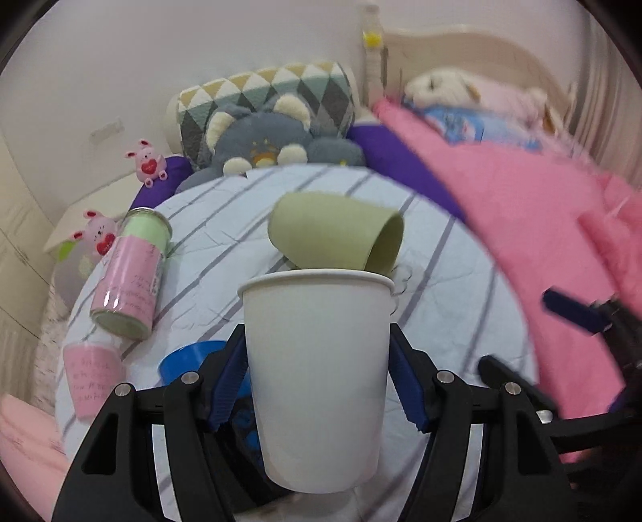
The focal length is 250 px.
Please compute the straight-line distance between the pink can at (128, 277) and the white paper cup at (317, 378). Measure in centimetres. 20.2 cm
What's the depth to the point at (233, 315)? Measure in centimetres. 21.3 cm
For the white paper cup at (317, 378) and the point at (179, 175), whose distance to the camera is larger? the point at (179, 175)
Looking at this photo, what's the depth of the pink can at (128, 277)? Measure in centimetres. 18.1 cm
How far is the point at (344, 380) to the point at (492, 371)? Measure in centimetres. 7.7 cm
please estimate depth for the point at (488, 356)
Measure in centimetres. 9.5 cm
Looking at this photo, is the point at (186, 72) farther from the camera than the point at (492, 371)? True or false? true
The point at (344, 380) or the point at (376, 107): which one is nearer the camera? the point at (344, 380)
